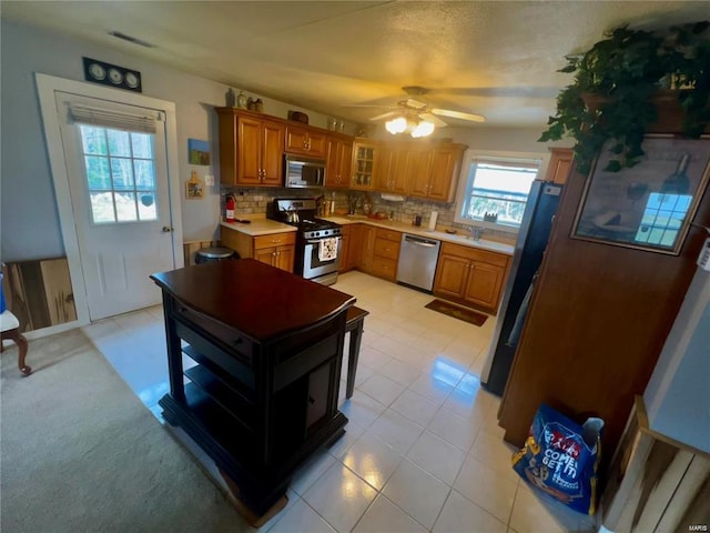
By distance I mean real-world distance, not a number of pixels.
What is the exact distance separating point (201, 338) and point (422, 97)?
9.11ft

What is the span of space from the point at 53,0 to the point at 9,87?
0.92 metres

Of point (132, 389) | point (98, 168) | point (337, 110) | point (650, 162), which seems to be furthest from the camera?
point (337, 110)

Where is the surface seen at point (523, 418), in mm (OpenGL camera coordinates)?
(1076, -970, -1928)

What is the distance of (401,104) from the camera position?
2.54m

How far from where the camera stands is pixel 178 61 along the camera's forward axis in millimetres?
2666

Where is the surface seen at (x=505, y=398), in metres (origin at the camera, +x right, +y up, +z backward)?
(1.00, -0.87, -2.00)

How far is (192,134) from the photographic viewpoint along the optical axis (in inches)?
126

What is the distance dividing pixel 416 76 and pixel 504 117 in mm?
1628

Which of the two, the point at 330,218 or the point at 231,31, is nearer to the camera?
the point at 231,31

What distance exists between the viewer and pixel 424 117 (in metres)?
2.63

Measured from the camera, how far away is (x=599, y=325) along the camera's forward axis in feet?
5.28

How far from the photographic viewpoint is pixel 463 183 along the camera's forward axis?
4438 millimetres

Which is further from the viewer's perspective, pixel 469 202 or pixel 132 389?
pixel 469 202

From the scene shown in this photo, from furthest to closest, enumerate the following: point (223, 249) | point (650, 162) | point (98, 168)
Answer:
point (223, 249) > point (98, 168) > point (650, 162)

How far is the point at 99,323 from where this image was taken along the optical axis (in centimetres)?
291

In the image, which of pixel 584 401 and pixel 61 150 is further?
pixel 61 150

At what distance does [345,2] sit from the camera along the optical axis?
1418mm

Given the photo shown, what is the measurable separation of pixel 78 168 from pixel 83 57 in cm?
87

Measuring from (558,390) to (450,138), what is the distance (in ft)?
12.1

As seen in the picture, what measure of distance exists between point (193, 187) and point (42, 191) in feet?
3.93

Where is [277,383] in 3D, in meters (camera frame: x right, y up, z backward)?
(-0.34, -0.52, -1.33)

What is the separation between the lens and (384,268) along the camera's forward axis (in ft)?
15.7
